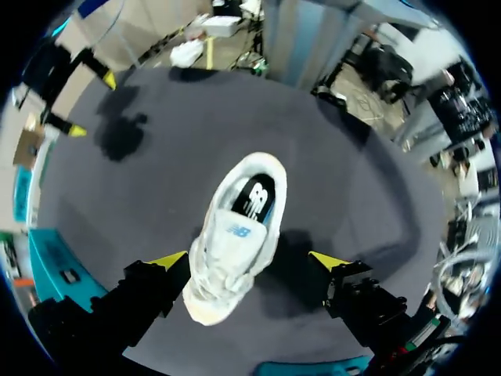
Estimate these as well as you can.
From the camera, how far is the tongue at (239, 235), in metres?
That's 0.185 metres.
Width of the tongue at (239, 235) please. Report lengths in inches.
Roughly 2.2 inches.
